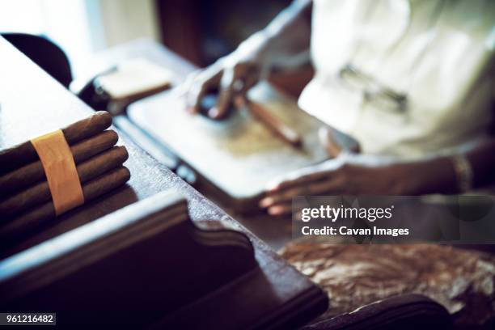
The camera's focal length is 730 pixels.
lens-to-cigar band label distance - 68.8 centimetres.
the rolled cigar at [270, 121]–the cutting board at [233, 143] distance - 6.9 centimetres.
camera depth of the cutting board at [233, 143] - 105.6 centimetres.
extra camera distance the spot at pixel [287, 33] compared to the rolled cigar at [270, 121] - 22.3 centimetres.
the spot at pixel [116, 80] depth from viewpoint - 116.8 centimetres.
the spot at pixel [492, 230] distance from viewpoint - 98.9 centimetres.
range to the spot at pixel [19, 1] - 159.6 centimetres.
